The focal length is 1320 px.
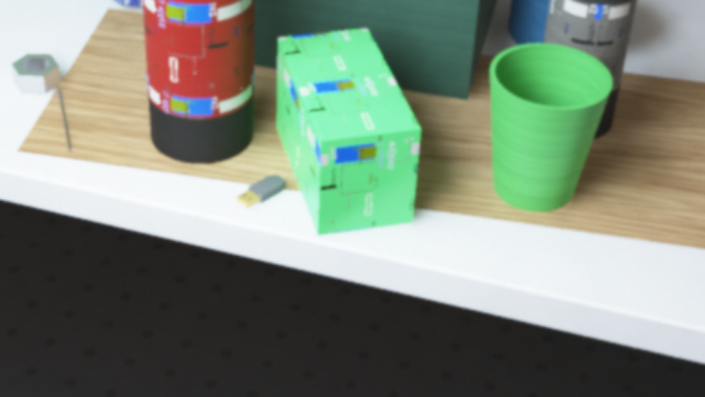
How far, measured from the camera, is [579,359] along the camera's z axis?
1.72 meters

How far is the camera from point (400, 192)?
874mm

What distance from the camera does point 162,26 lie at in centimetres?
87.2

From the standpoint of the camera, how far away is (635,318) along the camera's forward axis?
83.8 centimetres

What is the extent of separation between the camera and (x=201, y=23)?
86.4 centimetres

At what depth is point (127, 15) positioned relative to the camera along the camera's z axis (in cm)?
109.3

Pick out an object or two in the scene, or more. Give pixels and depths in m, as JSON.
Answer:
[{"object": "USB stick", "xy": [262, 191], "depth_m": 0.903}, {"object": "cup", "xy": [543, 134], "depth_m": 0.860}]

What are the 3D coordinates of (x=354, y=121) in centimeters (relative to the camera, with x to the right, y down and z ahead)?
(0.1, -5.0, 84.7)

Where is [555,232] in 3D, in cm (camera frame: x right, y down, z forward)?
(13.7, 2.3, 89.5)

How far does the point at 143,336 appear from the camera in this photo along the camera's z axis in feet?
5.62

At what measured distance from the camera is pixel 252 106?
3.090ft
